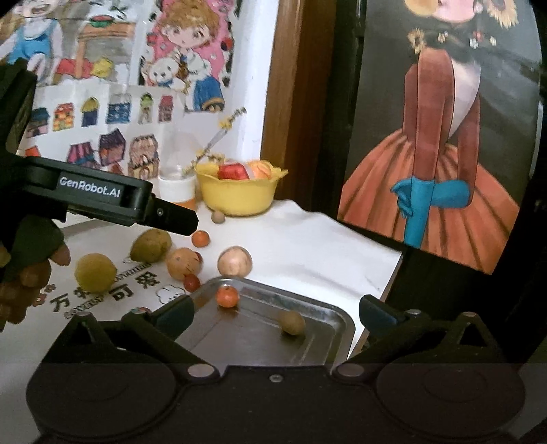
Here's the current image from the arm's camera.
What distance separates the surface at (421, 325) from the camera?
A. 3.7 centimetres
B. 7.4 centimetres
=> B
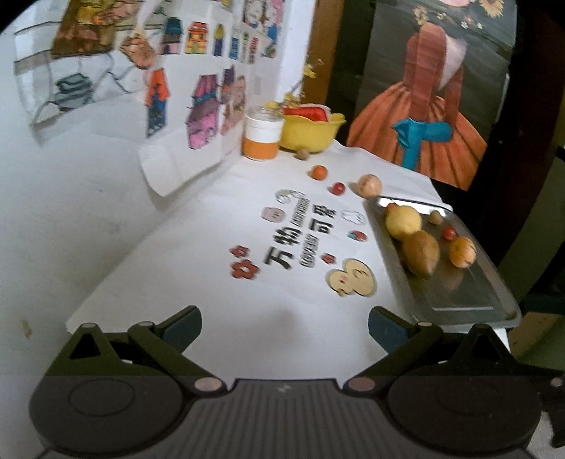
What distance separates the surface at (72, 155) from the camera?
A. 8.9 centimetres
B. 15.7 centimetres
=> B
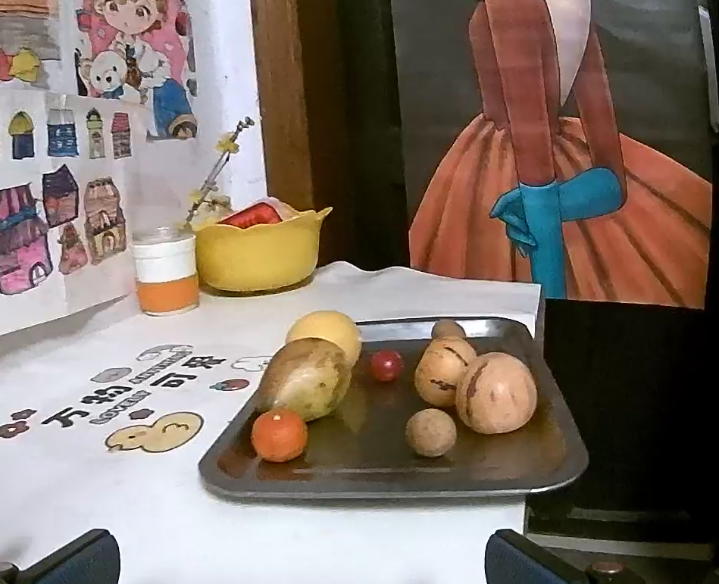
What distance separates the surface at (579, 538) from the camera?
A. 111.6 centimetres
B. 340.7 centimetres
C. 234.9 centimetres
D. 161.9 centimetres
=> A
